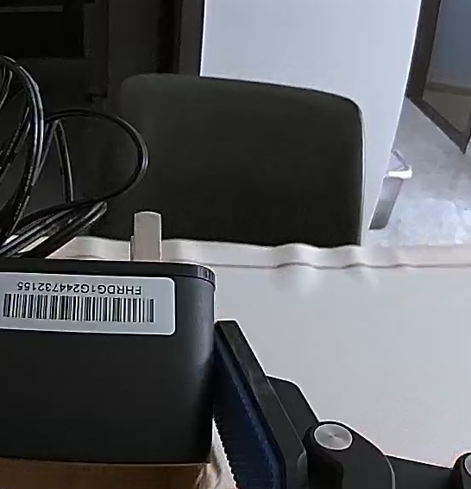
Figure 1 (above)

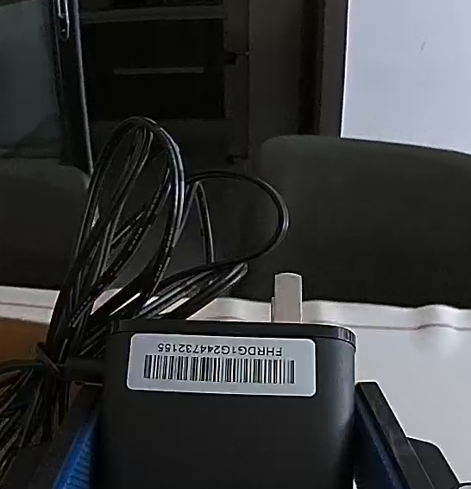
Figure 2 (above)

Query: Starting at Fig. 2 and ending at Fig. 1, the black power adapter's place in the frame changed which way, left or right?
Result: Left
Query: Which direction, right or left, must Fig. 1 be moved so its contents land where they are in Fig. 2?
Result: Right
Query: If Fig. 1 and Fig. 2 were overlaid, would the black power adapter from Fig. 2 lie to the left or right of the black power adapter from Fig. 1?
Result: Right
